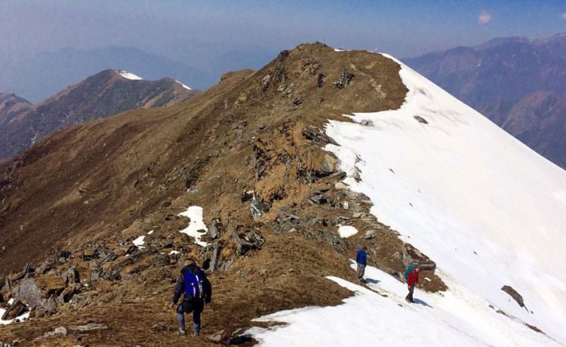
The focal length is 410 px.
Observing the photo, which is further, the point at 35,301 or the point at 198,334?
the point at 35,301

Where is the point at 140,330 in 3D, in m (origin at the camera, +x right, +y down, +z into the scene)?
(-4.03, 4.46, 11.61)

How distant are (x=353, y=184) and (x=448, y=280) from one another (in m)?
11.0

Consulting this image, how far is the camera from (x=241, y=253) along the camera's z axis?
21.3 meters

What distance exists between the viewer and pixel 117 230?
45594 millimetres

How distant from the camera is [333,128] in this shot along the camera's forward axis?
146ft

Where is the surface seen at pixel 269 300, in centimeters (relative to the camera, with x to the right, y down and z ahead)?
(-49, 476, 1534)

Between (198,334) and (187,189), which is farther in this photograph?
(187,189)

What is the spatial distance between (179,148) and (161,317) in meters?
58.5

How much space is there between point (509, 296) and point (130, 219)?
38458 mm

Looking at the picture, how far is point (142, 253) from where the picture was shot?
29.1 metres

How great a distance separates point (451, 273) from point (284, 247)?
12.0 metres

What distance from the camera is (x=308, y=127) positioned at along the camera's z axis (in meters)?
41.3

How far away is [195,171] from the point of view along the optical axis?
50.7 metres

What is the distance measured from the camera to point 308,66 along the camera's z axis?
70.8 meters

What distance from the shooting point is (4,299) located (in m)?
28.1

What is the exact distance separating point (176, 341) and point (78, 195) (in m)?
71.6

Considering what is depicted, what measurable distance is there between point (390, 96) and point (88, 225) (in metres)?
47.2

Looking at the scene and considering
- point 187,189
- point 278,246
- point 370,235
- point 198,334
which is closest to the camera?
point 198,334

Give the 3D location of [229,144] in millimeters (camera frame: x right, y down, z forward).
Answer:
(-7274, -3972, 56031)

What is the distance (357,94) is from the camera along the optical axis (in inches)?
2349

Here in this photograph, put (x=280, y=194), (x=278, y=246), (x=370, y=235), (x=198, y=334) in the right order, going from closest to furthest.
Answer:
(x=198, y=334), (x=278, y=246), (x=370, y=235), (x=280, y=194)

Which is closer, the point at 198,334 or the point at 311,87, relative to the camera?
the point at 198,334
